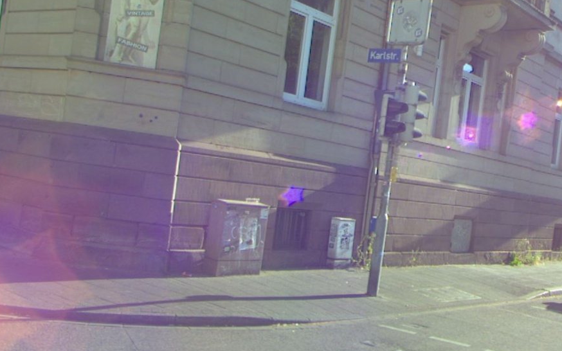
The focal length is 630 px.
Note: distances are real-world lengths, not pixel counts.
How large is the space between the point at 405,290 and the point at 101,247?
14.5 feet

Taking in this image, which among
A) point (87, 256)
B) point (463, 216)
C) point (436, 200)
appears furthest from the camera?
point (463, 216)

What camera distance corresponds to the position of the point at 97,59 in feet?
27.6

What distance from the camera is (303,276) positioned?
9473 mm

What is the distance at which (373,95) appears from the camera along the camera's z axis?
1139 cm

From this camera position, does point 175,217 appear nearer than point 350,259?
Yes

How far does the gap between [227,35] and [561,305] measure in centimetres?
708

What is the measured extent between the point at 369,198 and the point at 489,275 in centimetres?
334

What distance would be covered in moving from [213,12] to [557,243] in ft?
45.1

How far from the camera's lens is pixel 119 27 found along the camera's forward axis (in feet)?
28.1

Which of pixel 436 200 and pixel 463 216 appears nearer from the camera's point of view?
pixel 436 200

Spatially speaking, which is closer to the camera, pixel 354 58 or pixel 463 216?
pixel 354 58

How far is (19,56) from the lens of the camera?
929 centimetres

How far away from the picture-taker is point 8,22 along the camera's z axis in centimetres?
954

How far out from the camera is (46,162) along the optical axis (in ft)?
28.4

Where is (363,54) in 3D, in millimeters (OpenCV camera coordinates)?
(1471, -2052, 11100)

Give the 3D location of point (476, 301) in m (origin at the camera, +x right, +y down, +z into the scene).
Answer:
(3.10, 1.92, 9.75)

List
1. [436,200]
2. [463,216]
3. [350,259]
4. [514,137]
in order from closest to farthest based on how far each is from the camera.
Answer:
[350,259] < [436,200] < [463,216] < [514,137]

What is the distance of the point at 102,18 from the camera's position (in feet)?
27.9

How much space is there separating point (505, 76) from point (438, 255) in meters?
4.43

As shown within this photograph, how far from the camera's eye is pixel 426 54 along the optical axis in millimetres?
12210

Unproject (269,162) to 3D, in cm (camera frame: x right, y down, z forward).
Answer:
(-14, -18, 971)

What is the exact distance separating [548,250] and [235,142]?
11.6 m
